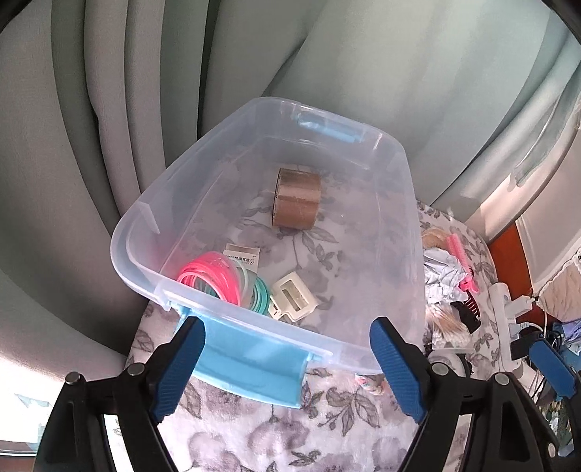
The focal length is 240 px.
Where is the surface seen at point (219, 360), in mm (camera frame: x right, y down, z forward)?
(-43, 74, 127)

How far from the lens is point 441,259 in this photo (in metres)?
0.286

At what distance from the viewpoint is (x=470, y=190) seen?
0.400 m

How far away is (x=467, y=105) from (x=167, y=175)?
41.7 centimetres

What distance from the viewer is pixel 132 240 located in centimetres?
13.0

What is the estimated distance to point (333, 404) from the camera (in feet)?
0.727

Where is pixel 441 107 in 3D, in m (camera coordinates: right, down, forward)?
(0.248, -0.218, 0.304)

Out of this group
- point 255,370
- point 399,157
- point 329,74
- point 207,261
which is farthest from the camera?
point 329,74

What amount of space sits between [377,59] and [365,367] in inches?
14.59

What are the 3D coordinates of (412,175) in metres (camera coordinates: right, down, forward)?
(0.235, -0.120, 0.416)

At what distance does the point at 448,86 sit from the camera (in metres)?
0.275

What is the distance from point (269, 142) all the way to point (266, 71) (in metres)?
0.137

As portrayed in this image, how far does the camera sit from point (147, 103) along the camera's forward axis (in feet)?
0.604

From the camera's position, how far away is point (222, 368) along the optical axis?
0.400 feet

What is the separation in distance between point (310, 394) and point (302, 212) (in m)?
0.224

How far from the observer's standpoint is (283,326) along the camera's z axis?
0.378 feet

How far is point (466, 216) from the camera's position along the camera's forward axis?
0.480 m

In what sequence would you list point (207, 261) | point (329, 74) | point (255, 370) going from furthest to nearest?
point (329, 74), point (207, 261), point (255, 370)

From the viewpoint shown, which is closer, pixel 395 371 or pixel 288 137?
pixel 395 371

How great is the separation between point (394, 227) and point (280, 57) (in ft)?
1.063

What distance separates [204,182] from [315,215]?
0.153 metres

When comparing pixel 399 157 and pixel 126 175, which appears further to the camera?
pixel 399 157

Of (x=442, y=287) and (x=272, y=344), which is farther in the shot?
(x=442, y=287)
